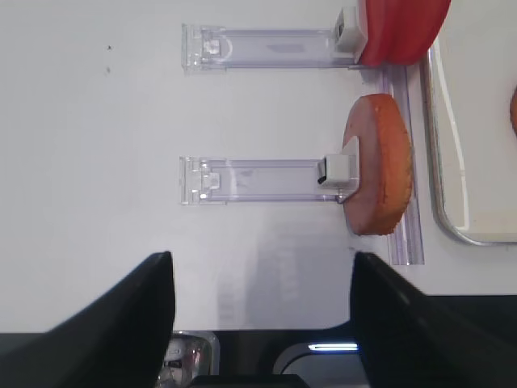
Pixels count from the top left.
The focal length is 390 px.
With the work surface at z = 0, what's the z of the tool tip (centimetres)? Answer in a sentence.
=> I'd estimate 19.0 cm.
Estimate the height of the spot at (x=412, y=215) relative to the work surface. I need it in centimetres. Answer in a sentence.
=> It's 0.0 cm up.
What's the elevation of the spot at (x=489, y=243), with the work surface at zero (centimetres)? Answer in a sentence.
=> It's 1.7 cm up.
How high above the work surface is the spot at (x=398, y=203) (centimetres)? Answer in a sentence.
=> Its height is 9.1 cm.
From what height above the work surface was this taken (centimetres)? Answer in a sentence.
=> The camera is at 31.4 cm.
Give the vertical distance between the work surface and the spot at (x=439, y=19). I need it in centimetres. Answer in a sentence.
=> Its height is 7.6 cm.
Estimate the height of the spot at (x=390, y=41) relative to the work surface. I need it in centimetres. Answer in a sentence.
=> Its height is 6.1 cm.
